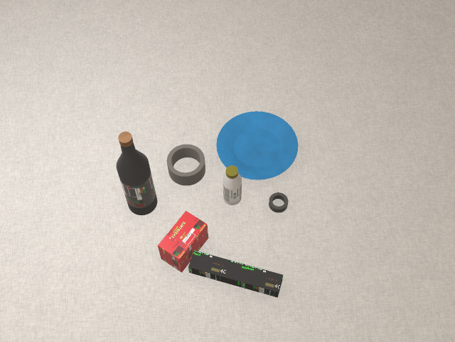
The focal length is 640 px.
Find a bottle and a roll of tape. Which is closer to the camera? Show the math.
Bottle: pixel (136, 177), depth ≈ 148.0 cm
Roll of tape: pixel (183, 153), depth ≈ 170.8 cm
Compare the depths: 148.0 < 170.8
Answer: bottle
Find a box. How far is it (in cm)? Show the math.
Pixel: (183, 241)
Opposite edges: (167, 262), (200, 219)
Span in the image = √((200 − 167)² + (262 − 219)²) = 54 px
Real span ≈ 13.1 cm
Depth = focal length × real span / span in the image = 640 × 13.1 / 54 = 155.3 cm
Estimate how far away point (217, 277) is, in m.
1.53
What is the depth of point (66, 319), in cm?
150.3
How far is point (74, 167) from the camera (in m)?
1.72
